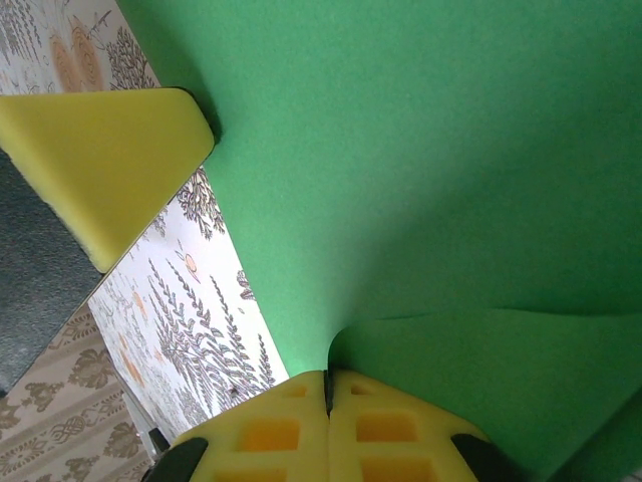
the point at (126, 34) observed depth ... 0.116 m
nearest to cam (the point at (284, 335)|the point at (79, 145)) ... the point at (79, 145)
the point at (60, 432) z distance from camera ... 0.576 m
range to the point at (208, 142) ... 0.090 m
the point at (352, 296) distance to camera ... 0.080 m
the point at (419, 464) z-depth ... 0.058 m
